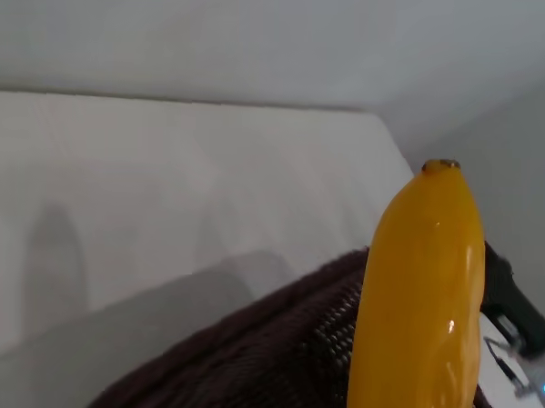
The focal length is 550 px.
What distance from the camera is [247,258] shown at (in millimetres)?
535

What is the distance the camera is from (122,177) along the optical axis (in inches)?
18.32

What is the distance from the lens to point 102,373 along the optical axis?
37.7cm

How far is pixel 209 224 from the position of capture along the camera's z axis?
1.697ft

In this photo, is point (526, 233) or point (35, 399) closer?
point (35, 399)

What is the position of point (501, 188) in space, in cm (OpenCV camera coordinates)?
(46.5, -3.1, 113.3)

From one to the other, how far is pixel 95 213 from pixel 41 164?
5.3cm

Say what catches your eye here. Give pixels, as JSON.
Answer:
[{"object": "banana", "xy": [420, 302]}]

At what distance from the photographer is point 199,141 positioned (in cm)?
56.1

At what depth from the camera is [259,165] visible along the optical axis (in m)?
0.620

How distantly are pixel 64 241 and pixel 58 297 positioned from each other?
43 mm

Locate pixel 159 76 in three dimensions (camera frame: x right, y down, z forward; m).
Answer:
(-0.106, -0.120, 0.524)

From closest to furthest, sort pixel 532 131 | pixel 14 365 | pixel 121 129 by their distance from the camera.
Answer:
pixel 14 365 < pixel 121 129 < pixel 532 131

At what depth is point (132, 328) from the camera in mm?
409

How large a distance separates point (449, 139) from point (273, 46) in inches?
29.14

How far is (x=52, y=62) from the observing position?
44.1 centimetres

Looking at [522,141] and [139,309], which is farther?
[522,141]

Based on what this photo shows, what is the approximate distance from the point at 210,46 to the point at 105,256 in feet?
0.715
